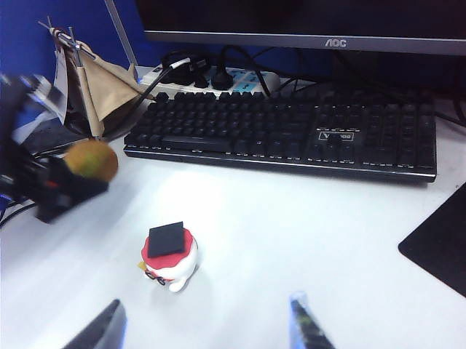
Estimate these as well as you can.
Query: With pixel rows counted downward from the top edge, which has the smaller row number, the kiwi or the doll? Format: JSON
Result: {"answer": "the kiwi"}
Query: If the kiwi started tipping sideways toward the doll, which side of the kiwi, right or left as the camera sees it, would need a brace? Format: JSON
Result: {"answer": "right"}
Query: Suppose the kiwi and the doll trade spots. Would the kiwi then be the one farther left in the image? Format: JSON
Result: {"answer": "no"}
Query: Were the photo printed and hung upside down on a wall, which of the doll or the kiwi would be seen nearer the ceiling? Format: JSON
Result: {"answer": "the doll"}
